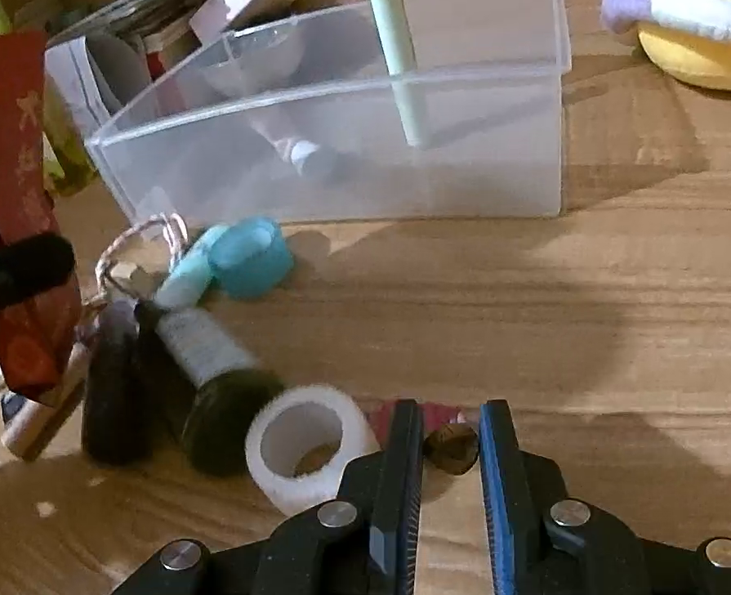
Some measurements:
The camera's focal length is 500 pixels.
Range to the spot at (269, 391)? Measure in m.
0.164 m.
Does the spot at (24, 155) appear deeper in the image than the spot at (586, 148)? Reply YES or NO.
NO.
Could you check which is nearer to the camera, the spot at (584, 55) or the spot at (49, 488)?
The spot at (49, 488).
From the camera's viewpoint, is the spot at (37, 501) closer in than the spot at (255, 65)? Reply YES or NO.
YES.
